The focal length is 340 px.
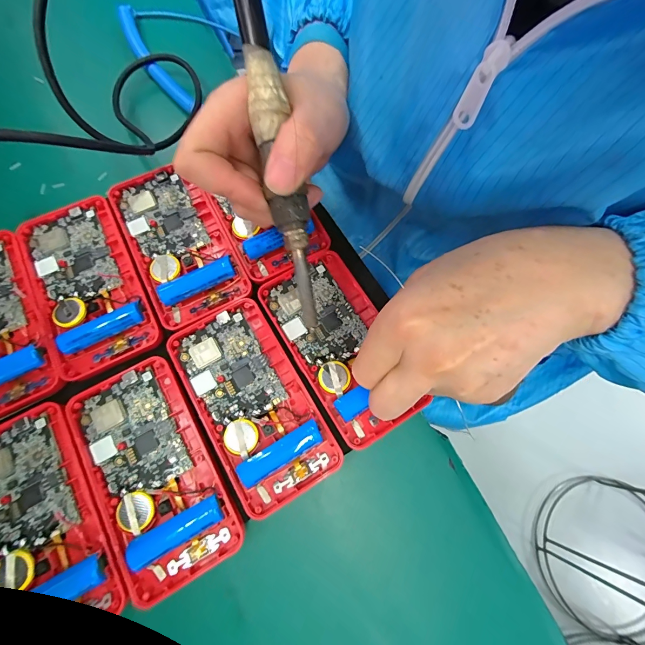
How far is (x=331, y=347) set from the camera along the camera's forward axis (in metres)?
0.219

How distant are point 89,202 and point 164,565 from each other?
23.8cm

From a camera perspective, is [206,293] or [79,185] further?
[79,185]

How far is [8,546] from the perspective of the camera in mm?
181

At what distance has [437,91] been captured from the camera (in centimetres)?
16.3

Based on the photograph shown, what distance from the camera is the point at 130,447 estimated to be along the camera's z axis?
19.8cm

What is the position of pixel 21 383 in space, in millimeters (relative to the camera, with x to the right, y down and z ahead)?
(-183, 37, 207)

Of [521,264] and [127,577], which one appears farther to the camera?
[127,577]

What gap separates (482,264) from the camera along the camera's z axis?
0.489 feet

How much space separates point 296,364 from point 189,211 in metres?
0.136

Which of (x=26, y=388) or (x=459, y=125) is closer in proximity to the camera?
(x=459, y=125)

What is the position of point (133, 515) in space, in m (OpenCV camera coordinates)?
(-0.103, 0.105, 0.185)

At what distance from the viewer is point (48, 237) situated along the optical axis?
0.234m

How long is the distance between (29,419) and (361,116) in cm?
26.5

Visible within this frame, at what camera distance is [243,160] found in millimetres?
178

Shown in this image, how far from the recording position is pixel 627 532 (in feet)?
3.077

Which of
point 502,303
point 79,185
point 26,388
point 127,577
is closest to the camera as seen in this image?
point 502,303

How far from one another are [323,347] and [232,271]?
0.079 meters

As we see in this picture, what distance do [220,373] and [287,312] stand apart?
0.057 meters

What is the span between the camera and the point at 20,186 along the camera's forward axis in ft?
0.858

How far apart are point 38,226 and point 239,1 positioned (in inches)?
7.69

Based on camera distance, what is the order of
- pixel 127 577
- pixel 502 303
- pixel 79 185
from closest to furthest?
pixel 502 303 < pixel 127 577 < pixel 79 185

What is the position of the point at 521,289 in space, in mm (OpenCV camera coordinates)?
(83, -14, 142)
